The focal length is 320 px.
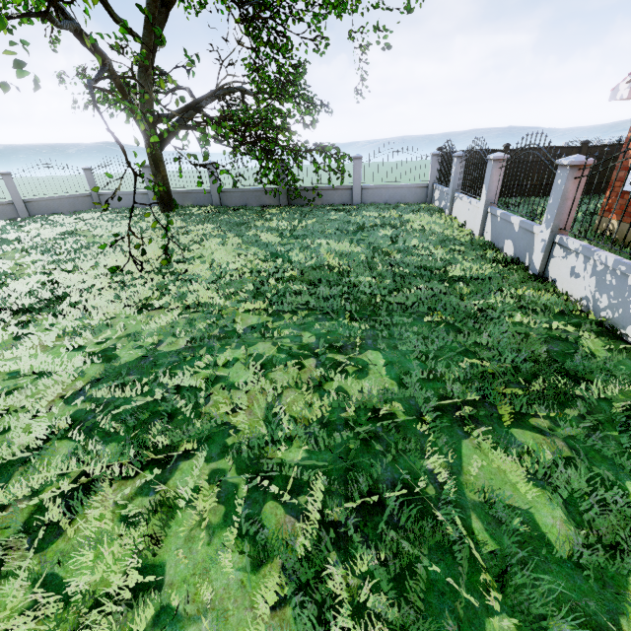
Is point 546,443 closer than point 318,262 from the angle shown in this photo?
Yes

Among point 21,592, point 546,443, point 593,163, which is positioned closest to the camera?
point 21,592

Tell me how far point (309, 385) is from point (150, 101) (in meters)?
16.1

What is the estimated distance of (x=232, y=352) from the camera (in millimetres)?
4816

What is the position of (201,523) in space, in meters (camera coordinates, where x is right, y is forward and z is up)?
(-0.95, 2.64, -1.74)

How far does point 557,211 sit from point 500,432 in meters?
5.01

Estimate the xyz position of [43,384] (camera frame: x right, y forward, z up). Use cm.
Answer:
(-373, 434, -94)

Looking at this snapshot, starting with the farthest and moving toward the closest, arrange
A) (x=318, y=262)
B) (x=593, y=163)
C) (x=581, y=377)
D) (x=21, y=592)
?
(x=318, y=262)
(x=593, y=163)
(x=581, y=377)
(x=21, y=592)

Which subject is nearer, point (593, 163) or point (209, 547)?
point (209, 547)

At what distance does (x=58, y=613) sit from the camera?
2.19m

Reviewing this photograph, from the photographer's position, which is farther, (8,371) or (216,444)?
(8,371)

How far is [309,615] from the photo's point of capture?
210 cm

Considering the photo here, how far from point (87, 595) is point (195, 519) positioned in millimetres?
802

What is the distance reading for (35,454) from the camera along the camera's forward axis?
10.9ft

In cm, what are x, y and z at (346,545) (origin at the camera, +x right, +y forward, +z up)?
(24, 245, -179)

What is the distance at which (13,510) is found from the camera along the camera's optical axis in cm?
284

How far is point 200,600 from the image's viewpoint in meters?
2.19

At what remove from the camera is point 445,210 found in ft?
43.6

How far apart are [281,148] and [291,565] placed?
13.9 metres

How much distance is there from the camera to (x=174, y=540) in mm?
2533

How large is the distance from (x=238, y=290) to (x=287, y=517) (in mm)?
4555

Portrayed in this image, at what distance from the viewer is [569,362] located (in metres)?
4.14

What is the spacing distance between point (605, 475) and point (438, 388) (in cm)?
162
